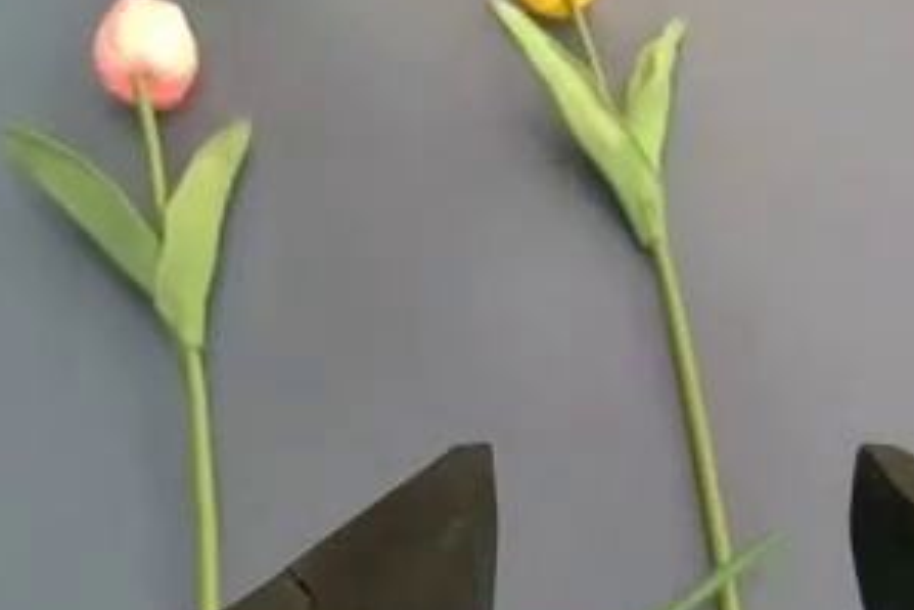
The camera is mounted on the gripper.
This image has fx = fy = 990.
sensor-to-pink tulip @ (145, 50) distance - 0.33 metres
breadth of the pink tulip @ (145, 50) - 0.04 metres
